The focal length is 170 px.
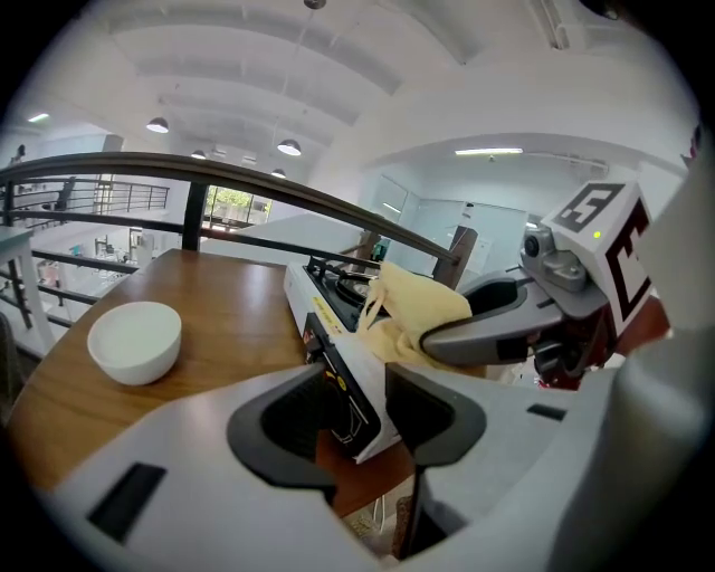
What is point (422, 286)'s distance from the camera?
12.2 cm

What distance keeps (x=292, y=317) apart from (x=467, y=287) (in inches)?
10.60

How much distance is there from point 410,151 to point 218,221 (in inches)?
218.68

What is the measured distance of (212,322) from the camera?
202 millimetres

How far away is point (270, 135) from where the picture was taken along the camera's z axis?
11.980 feet

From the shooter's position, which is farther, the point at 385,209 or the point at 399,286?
the point at 385,209

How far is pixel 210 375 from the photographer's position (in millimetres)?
132

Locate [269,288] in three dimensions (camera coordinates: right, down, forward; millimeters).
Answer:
(-191, 14, 362)

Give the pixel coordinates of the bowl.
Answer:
[134, 342]

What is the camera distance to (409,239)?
2.892 ft

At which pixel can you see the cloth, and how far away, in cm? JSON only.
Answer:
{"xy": [413, 308], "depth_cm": 12.1}

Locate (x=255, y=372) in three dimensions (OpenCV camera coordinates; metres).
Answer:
(-0.111, 0.102, 0.162)

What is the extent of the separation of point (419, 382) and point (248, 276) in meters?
0.43

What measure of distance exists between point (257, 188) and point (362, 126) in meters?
3.95

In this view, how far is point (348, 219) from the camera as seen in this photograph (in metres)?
0.68

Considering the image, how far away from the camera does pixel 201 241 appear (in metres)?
0.47

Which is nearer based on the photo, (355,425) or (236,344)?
(355,425)

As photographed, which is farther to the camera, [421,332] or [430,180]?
[430,180]

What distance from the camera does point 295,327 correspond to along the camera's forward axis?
0.871 ft
